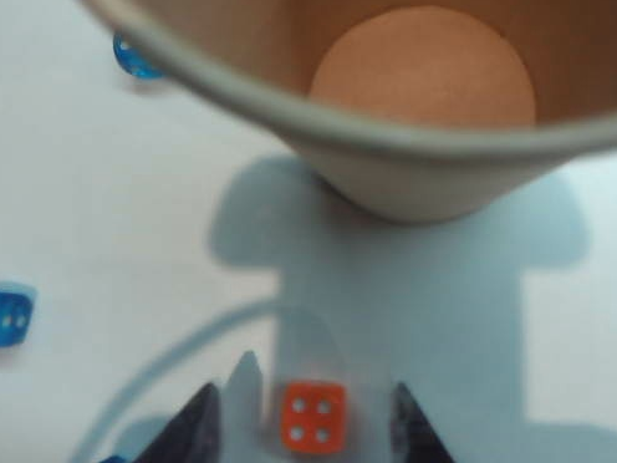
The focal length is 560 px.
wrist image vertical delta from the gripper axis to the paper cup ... up: 6 centimeters
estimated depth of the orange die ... 11 centimeters
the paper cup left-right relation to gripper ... right
